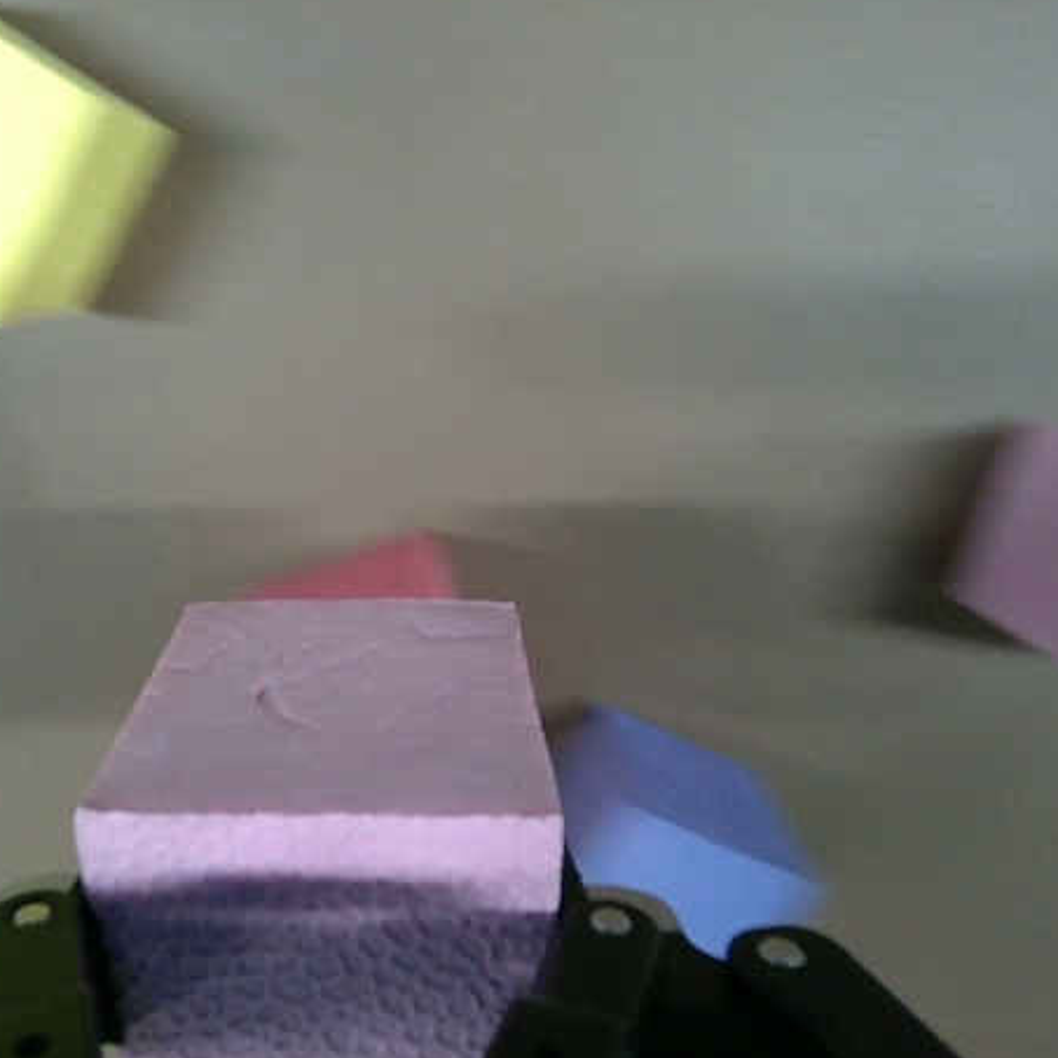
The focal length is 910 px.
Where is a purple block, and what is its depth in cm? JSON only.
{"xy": [319, 822], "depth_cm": 11.6}
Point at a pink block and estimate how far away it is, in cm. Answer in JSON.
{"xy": [1047, 565], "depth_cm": 24.3}
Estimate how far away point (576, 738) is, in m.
0.29
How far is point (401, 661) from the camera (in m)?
0.15
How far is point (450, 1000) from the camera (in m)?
0.12
